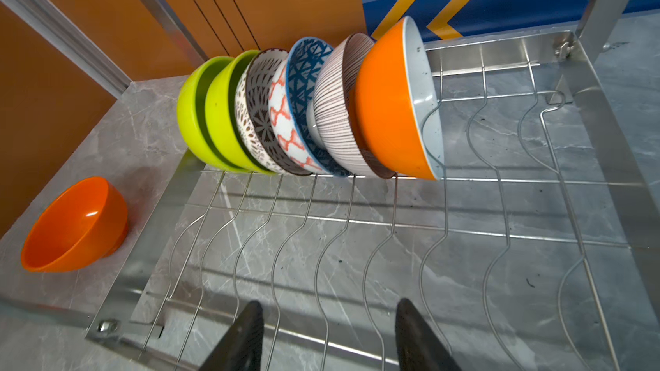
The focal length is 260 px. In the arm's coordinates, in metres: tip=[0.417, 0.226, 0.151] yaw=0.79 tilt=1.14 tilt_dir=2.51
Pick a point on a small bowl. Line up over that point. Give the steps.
Small bowl: at (255, 84)
Going straight down, the gripper lands at: (385, 348)
Error right in the image: about -0.066 m
Error up in the image: about 0.157 m
Image right, in the arm's axes = (cos(yaw), sin(yaw)) = (cos(0.79), sin(0.79)) = (0.704, 0.710)
Image up, in the arm's axes = (-sin(yaw), cos(yaw)) = (-0.710, 0.704)
Move = error right * image right + error up * image up = -0.066 * (0.704, 0.710) + 0.157 * (-0.710, 0.704) = (-0.158, 0.064) m
Target = tip + move = (0.417, 0.226) + (-0.158, 0.064) = (0.259, 0.290) m
Length of the move = sqrt((-0.158)^2 + 0.064^2) = 0.170 m
Already lined up (within 0.02 m)? 0.170 >= 0.02, so no
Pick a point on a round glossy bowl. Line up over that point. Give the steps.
Round glossy bowl: at (190, 107)
Going straight down, the gripper lands at: (385, 348)
Error right in the image: about -0.133 m
Error up in the image: about 0.157 m
Image right, in the arm's axes = (cos(yaw), sin(yaw)) = (cos(0.79), sin(0.79)) = (0.704, 0.710)
Image up, in the arm's axes = (-sin(yaw), cos(yaw)) = (-0.710, 0.704)
Move = error right * image right + error up * image up = -0.133 * (0.704, 0.710) + 0.157 * (-0.710, 0.704) = (-0.205, 0.016) m
Target = tip + move = (0.417, 0.226) + (-0.205, 0.016) = (0.212, 0.242) m
Length of the move = sqrt((-0.205)^2 + 0.016^2) = 0.206 m
Already lined up (within 0.02 m)? 0.206 >= 0.02, so no
